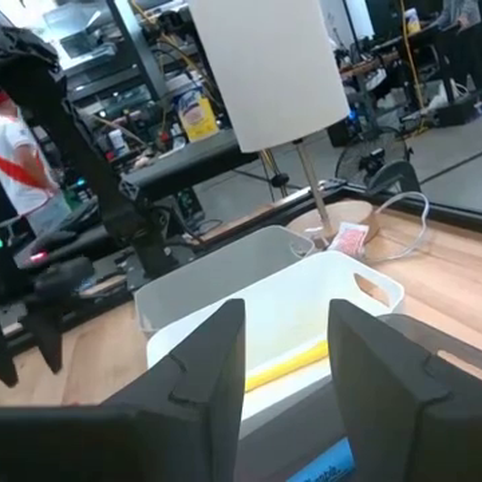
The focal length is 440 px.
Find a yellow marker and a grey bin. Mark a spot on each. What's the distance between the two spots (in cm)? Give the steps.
Yellow marker: at (304, 359), depth ≈ 34.3 cm
Grey bin: at (267, 252), depth ≈ 53.5 cm
Gap in the image plane ≈ 8.4 cm
Depth gap = 53.5 − 34.3 = 19.2 cm
Distance = √(gap in the image plane² + depth gap²) = √(8.4² + 19.2²) = 21.0 cm
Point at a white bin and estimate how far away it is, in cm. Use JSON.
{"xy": [287, 300], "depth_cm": 38.6}
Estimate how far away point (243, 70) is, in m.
0.544
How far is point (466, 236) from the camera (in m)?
0.508
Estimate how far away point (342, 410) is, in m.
0.095
